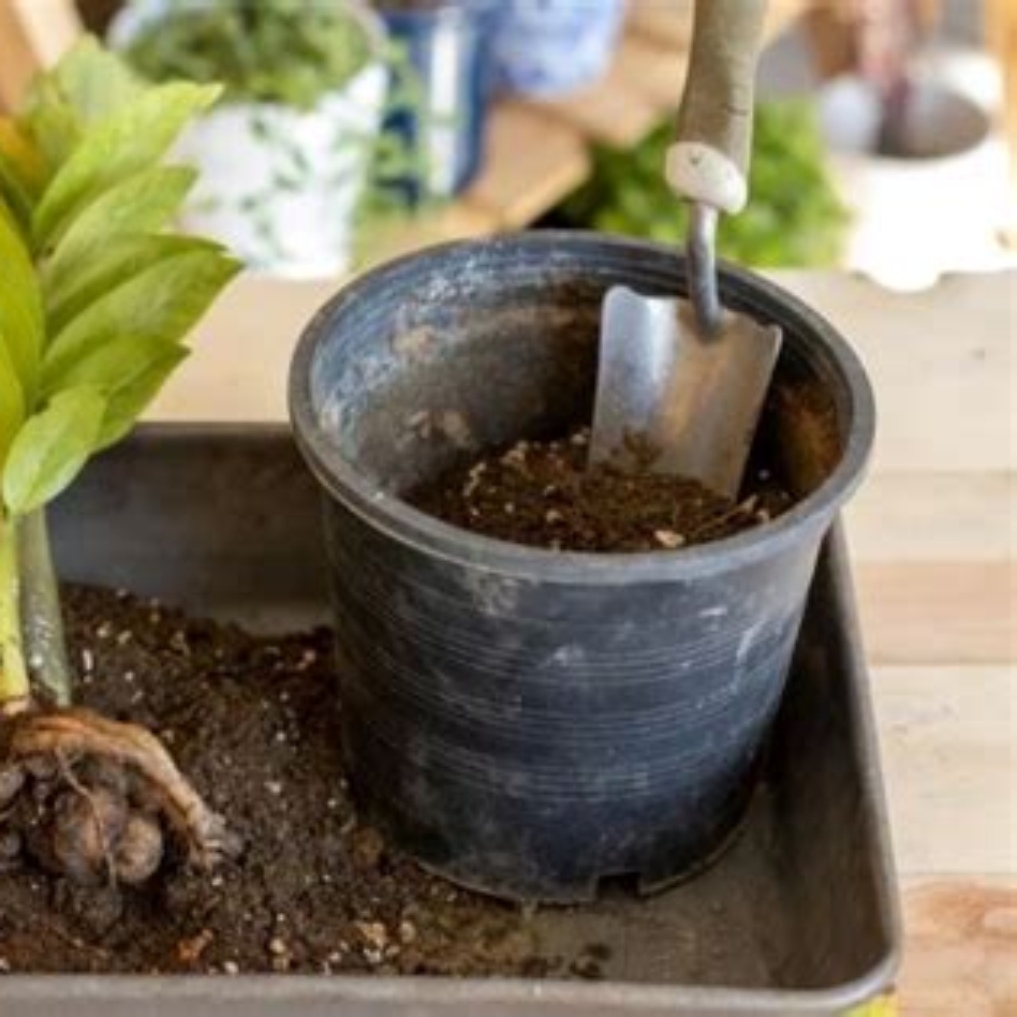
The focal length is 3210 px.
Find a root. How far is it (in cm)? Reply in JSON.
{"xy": [85, 799], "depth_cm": 95.1}
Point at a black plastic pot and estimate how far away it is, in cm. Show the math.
Pixel: (548, 638)
Edge pixels: (503, 239), (593, 896)
Apparent size = sqrt((593 - 503)^2 + (896 - 239)^2) = 663 px
Actual size ≈ 19.7 cm
Distance = focal length * actual size / apparent size = 3210 * 19.7 / 663 = 95.4 cm
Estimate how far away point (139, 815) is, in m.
0.959
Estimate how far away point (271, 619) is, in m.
1.100
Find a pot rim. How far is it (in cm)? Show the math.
Pixel: (590, 564)
Edge pixels: (294, 423), (873, 423)
Apparent size = 873 - 294 = 579 px
Actual size ≈ 16.3 cm
Distance = focal length * actual size / apparent size = 3210 * 16.3 / 579 = 90.4 cm
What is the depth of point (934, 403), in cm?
115.0
